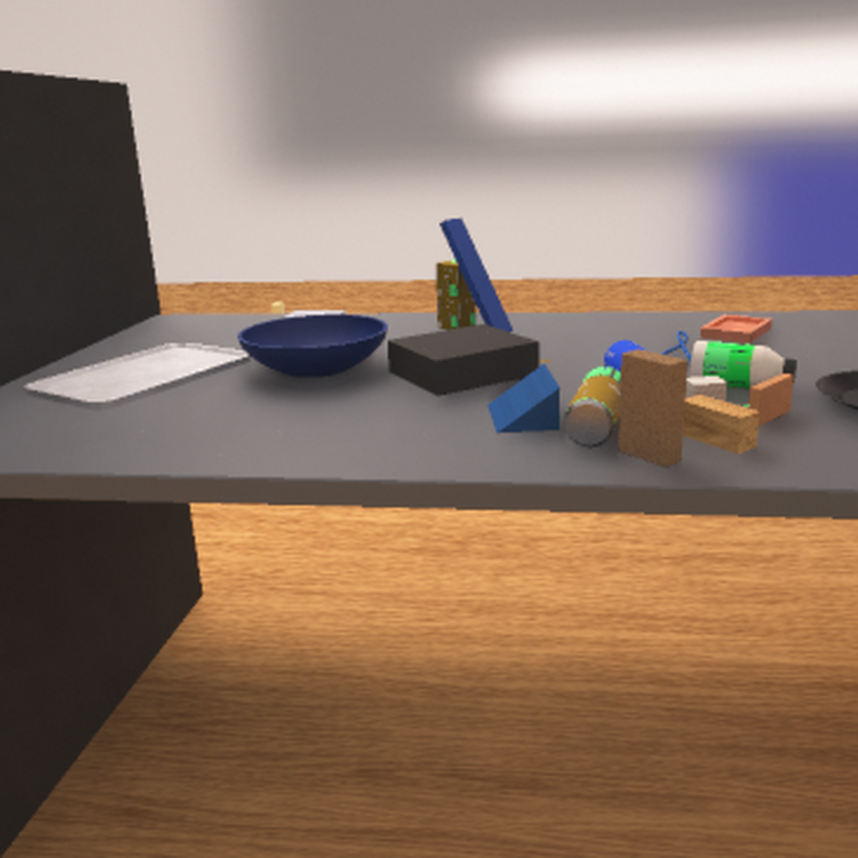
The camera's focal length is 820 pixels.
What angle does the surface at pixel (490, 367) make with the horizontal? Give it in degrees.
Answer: about 90 deg
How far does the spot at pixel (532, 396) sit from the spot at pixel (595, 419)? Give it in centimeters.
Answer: about 10.7 cm
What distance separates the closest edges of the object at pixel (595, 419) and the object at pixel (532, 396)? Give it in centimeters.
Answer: about 1.2 cm
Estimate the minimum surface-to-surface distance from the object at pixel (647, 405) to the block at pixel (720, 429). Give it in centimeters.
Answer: about 5.9 cm
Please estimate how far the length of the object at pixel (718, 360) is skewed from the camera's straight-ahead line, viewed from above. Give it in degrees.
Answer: about 60 deg
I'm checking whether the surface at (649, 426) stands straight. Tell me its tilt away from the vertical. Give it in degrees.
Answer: about 0 deg
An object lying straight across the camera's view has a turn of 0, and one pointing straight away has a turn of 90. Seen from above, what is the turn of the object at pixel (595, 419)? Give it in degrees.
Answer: about 71 deg
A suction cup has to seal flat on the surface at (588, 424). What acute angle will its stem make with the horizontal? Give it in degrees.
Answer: about 0 deg
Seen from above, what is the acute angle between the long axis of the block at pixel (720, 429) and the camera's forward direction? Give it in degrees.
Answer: about 33 deg
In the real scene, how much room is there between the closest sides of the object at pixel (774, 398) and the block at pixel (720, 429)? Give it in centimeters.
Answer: about 4.9 cm
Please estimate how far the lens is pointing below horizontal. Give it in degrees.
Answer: about 20 deg
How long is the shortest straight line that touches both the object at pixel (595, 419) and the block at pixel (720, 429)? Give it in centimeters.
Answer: about 6.3 cm
